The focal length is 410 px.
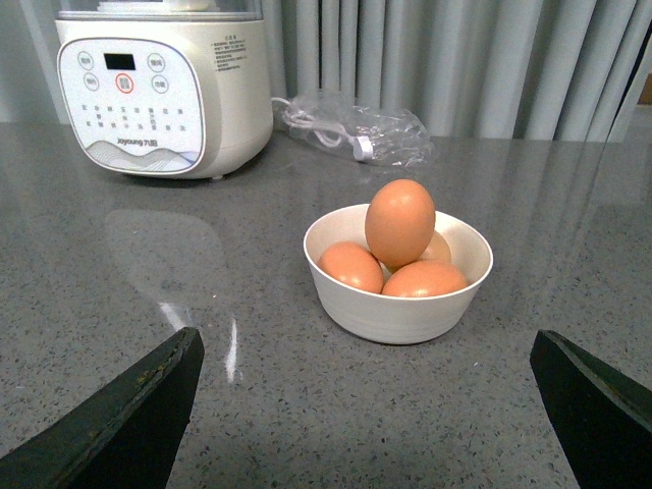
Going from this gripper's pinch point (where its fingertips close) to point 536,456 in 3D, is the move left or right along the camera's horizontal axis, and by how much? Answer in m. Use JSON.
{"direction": "right", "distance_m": 0.089}

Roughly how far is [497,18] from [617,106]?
0.774 ft

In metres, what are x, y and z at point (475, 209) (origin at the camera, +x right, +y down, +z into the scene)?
(0.154, -0.042, 0.420)

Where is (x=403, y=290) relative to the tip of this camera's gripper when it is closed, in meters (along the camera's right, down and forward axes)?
(0.036, 0.001, 0.132)

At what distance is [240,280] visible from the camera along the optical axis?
12.05 inches

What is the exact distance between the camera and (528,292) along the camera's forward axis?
0.971ft

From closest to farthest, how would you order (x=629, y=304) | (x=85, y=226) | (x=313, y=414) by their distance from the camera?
1. (x=313, y=414)
2. (x=629, y=304)
3. (x=85, y=226)

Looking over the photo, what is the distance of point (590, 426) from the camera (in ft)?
0.262

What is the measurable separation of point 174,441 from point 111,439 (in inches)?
0.94

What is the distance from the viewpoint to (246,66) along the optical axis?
0.432m

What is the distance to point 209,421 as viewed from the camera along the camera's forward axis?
20.2 cm

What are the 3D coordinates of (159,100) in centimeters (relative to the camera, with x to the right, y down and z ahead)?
(-16.4, -14.7, 39.5)

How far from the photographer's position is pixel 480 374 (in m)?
0.229

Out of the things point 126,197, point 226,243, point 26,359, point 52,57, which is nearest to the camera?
point 26,359

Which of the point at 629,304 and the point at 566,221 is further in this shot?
the point at 566,221

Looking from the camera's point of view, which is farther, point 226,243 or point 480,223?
point 480,223

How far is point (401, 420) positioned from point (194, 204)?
1.021 ft

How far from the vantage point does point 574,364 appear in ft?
0.274

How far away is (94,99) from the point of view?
1.327 feet

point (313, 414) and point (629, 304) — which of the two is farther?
point (629, 304)

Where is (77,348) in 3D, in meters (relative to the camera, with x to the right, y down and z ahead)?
(-0.150, 0.060, 0.243)

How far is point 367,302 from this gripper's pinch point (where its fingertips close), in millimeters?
121

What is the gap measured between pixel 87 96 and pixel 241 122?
0.154 m

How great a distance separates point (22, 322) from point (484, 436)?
0.940 ft

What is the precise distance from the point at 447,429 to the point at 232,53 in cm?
38.9

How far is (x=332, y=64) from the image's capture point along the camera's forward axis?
24.37 inches

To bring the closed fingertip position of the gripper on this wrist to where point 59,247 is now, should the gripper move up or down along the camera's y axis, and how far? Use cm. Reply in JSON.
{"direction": "up", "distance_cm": 2.5}
